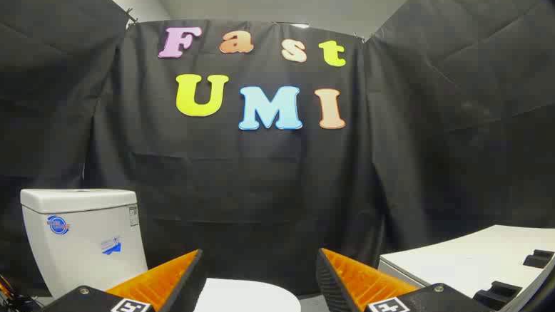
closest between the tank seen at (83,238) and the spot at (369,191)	the tank seen at (83,238)
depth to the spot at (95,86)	1.15 meters
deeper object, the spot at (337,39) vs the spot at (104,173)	the spot at (337,39)
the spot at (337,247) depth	1.28 meters
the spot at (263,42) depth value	1.65 meters
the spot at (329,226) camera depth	1.30 meters
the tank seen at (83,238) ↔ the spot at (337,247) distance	1.29 meters
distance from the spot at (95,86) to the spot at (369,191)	1.94 meters
